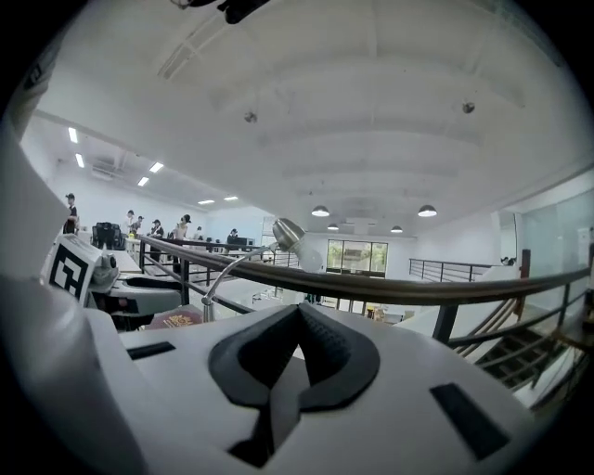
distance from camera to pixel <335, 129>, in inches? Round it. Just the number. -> 105
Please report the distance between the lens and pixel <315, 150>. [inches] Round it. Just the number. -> 136
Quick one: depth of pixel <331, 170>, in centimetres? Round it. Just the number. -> 414
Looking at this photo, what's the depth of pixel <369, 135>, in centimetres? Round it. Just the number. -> 263
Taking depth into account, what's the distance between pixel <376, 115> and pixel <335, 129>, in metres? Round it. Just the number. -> 0.94
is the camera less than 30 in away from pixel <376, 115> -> no
